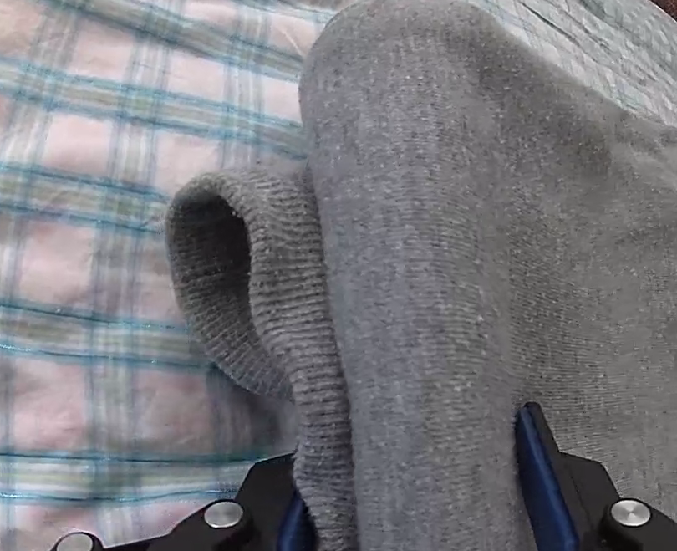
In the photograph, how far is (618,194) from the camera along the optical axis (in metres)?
0.165

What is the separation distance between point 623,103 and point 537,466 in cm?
40.1

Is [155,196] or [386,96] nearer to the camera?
[386,96]

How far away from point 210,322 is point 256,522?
4.7 cm

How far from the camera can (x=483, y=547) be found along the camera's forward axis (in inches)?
2.99

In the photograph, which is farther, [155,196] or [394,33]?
[155,196]

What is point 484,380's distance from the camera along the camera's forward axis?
0.286 feet

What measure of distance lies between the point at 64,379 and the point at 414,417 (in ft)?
0.269

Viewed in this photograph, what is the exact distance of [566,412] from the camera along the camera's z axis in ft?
0.410

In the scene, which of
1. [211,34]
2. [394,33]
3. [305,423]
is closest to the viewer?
[305,423]

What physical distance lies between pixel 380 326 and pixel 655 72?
1.872ft

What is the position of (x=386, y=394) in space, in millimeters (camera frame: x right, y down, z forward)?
(8, 20, 83)

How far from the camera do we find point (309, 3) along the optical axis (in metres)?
0.196

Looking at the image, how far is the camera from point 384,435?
0.081 meters

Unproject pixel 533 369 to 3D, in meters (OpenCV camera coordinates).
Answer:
(0.049, 0.024, 0.122)

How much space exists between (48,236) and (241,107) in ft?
0.245

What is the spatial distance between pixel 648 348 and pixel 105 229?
173 mm

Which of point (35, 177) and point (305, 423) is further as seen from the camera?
point (35, 177)

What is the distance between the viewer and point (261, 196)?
0.094m

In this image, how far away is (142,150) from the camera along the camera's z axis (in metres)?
0.136

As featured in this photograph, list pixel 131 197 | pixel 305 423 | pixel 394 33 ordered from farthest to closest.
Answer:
pixel 131 197
pixel 394 33
pixel 305 423

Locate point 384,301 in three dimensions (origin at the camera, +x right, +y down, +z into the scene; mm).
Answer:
(8, 4, 87)

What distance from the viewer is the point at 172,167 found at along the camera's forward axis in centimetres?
13.9
